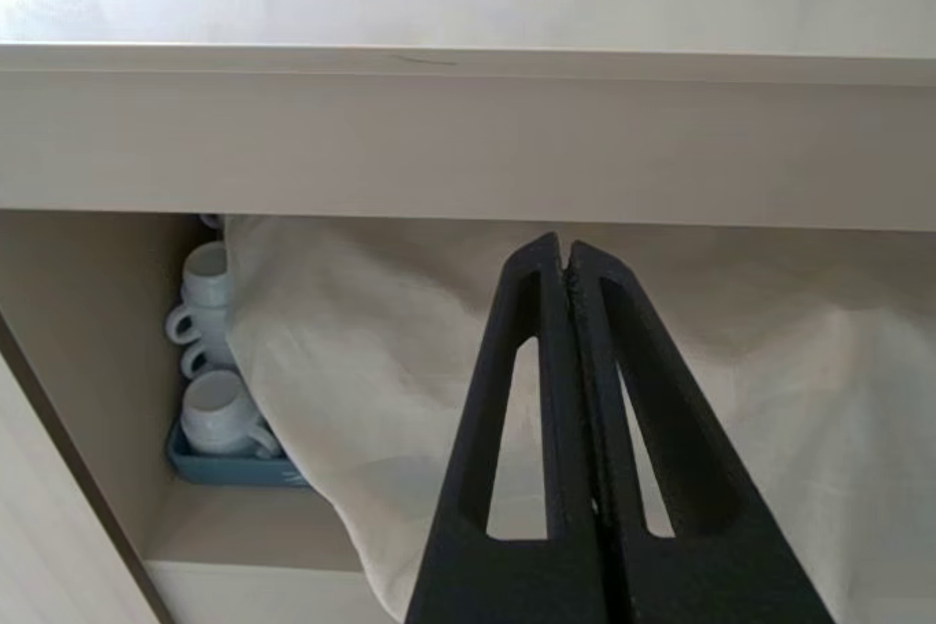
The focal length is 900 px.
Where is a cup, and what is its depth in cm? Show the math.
Location: (221, 414)
Endpoints: (195, 377), (240, 454)
Apparent size = sqrt((240 - 195)**2 + (454 - 377)**2) = 89 px
Real size ~ 8.3 cm
Depth = focal length * real size / apparent size = 900 * 8.3 / 89 = 83.9 cm
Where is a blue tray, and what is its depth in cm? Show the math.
Location: (270, 472)
Endpoints: (167, 446), (288, 486)
Apparent size = sqrt((288 - 167)**2 + (486 - 446)**2) = 127 px
Real size ~ 12.0 cm
Depth = focal length * real size / apparent size = 900 * 12.0 / 127 = 85.0 cm
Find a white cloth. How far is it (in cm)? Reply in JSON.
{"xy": [879, 346], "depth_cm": 69.3}
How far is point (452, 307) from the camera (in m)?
0.762
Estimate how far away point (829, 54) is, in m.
0.418
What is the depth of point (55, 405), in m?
0.655
